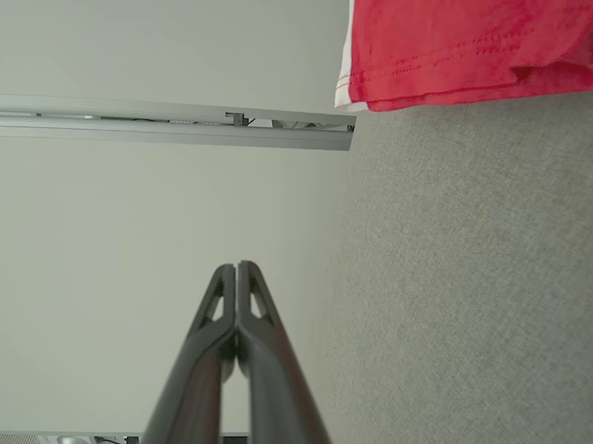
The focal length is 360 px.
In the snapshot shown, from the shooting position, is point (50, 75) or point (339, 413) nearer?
point (339, 413)

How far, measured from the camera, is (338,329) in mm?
402

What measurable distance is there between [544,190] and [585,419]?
0.090 m

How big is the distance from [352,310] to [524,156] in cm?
22.5

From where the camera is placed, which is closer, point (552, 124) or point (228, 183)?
point (552, 124)

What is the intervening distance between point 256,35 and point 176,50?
14.4 centimetres

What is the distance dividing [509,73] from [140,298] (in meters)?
0.823

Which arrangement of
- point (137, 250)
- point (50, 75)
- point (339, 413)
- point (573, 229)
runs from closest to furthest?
point (573, 229) → point (339, 413) → point (50, 75) → point (137, 250)

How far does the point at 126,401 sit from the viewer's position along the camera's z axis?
90.6 cm

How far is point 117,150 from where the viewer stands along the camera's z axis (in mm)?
652

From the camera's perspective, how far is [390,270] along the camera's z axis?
0.290m

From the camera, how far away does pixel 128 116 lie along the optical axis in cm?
64.5

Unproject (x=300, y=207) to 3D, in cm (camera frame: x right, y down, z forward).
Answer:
(0.6, -3.1, 78.2)

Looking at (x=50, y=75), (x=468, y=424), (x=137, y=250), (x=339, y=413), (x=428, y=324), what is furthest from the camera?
(x=137, y=250)

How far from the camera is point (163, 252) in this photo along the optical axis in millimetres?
762

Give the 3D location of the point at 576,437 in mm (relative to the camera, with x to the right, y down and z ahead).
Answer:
(105, 82, 144)

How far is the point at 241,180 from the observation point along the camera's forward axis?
73.3 centimetres

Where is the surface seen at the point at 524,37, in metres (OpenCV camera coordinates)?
(0.082, -0.067, 0.146)

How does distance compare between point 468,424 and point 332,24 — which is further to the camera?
point 332,24

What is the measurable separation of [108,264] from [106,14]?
1.623 feet

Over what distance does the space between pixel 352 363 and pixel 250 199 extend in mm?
467

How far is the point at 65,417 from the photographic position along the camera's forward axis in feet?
2.892

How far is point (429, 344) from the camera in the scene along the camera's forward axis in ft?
0.765
